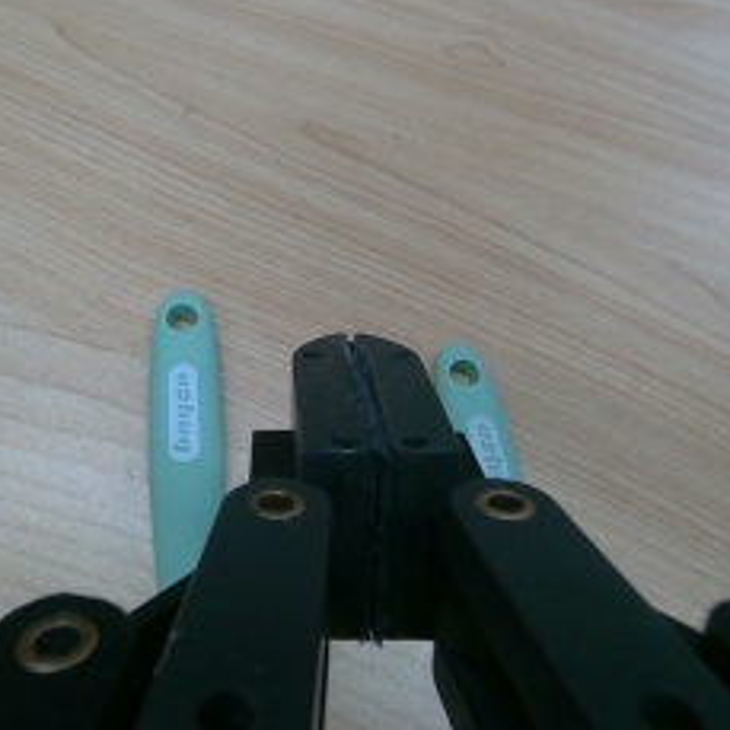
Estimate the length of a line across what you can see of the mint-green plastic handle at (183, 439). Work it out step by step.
Physical size ~ 1.6 cm
Edges: (151, 439), (221, 439)
Size in the image = 221 - 151 = 70 px
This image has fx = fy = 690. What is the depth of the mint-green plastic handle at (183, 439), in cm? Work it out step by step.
Distance = focal length * physical size / size in the image = 690 * 1.6 / 70 = 15.8 cm
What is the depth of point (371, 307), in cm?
18.8
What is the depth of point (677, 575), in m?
0.161
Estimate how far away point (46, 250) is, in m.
0.190
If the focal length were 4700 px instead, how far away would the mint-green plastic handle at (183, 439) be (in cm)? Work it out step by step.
Distance = focal length * physical size / size in the image = 4700 * 1.6 / 70 = 107.4 cm
